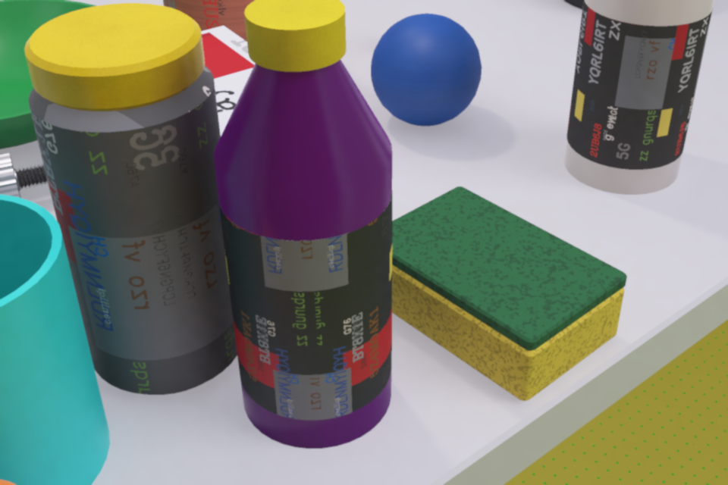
Q: Camera distance of the ball seen at column 425, row 70? A rough figure will do.
A: 510 millimetres.
Q: Is the separation between the bottle seen at column 307, row 232 and the camera under 140 millimetres?
A: No.
Q: Determine whether the jar seen at column 136, row 190 is positioned at a distance of less than 200 millimetres from the camera.
A: No.
